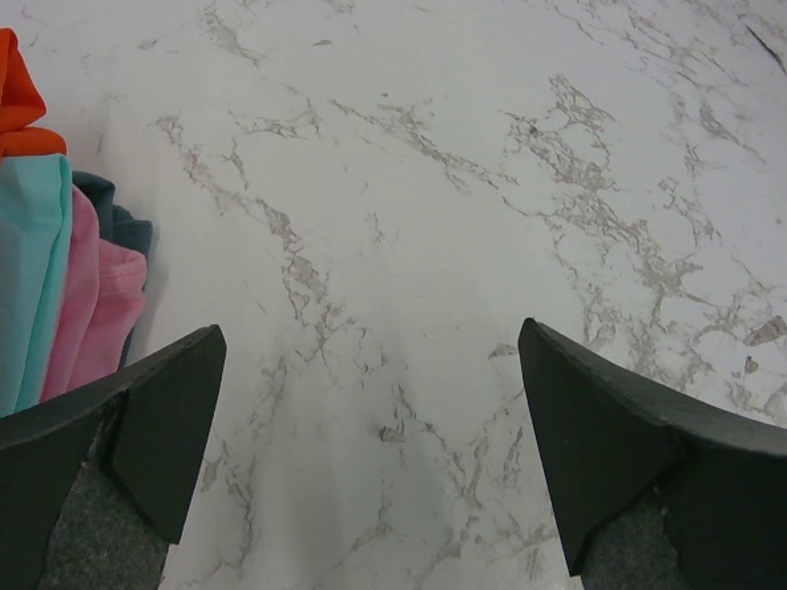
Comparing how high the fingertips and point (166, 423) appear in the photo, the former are higher.
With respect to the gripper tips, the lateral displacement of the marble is 1.0 centimetres right.
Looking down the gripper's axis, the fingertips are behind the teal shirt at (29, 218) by 4.4 centimetres.
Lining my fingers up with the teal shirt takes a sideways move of 11.5 centimetres left.
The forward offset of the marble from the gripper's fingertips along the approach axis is 15.0 centimetres.
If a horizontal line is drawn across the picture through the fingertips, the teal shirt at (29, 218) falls above it.
